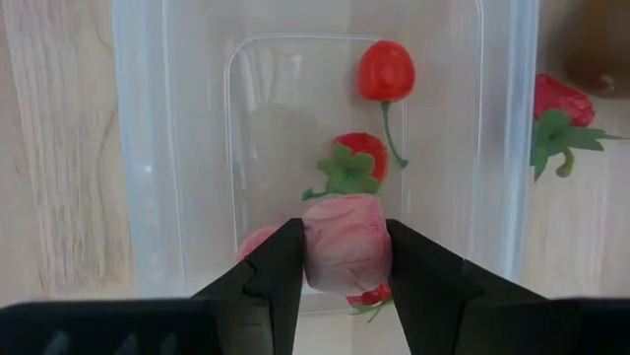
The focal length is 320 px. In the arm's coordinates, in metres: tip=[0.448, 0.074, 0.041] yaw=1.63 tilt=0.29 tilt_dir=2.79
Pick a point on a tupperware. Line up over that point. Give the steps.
Tupperware: pixel (197, 148)
Spot straight below the gripper: (347, 236)
Gap right in the image ~ -0.058 m
Gap up in the image ~ 0.032 m
Image right, in the arm's axes = (cos(yaw), sin(yaw)) = (cos(1.63), sin(1.63)) = (-0.059, 0.998)
Image up, in the arm's axes = (-sin(yaw), cos(yaw)) = (-0.998, -0.059)
Move = gap right * image right + gap up * image up = -0.058 * (-0.059, 0.998) + 0.032 * (-0.998, -0.059) = (-0.029, -0.060) m
Target = tip + move = (0.448, 0.074) + (-0.029, -0.060) = (0.419, 0.014) m
Length of the move = sqrt((-0.029)**2 + (-0.060)**2) = 0.067 m
Lined up before moving (within 0.02 m)? 0.067 >= 0.02, so no
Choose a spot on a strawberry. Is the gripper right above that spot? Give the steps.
Strawberry: pixel (359, 157)
Spot straight below the gripper: (347, 236)
Gap right in the image ~ 0.012 m
Gap up in the image ~ 0.026 m
Image right, in the arm's axes = (cos(yaw), sin(yaw)) = (cos(1.63), sin(1.63)) = (-0.059, 0.998)
Image up, in the arm's axes = (-sin(yaw), cos(yaw)) = (-0.998, -0.059)
Move = gap right * image right + gap up * image up = 0.012 * (-0.059, 0.998) + 0.026 * (-0.998, -0.059) = (-0.027, 0.010) m
Target = tip + move = (0.448, 0.074) + (-0.027, 0.010) = (0.421, 0.084) m
Length of the move = sqrt((-0.027)**2 + 0.010**2) = 0.029 m
Lined up (within 0.02 m)? 0.029 >= 0.02, so no
